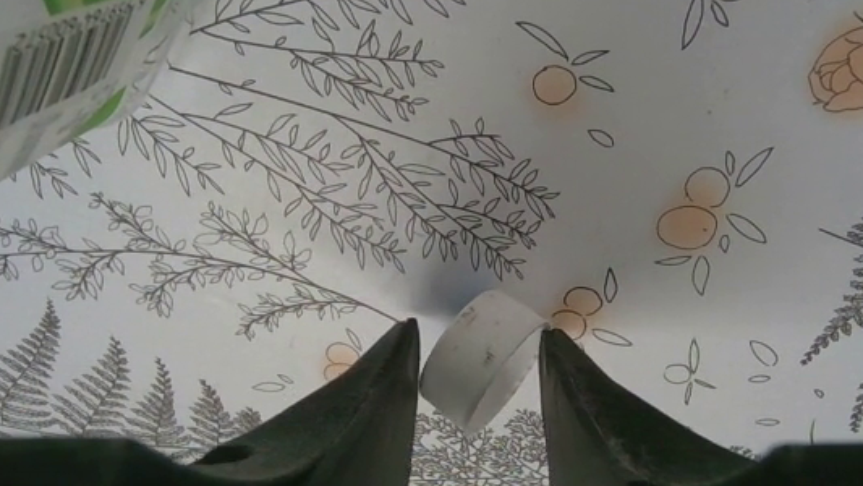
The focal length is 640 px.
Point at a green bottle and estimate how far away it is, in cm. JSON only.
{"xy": [54, 0], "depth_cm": 7.2}
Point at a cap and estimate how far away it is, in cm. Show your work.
Pixel: (483, 357)
Endpoints: (441, 411), (526, 304)
Span in pixels = √((526 - 441)² + (411 - 304)²) = 137 px
Real span ≈ 3.1 cm
Depth = focal length × real span / span in pixels = 640 × 3.1 / 137 = 14.5 cm
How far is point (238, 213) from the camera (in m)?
0.146
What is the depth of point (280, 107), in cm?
13.3
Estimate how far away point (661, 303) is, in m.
0.150
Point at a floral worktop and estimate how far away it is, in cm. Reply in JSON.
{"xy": [774, 63], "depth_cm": 12.0}
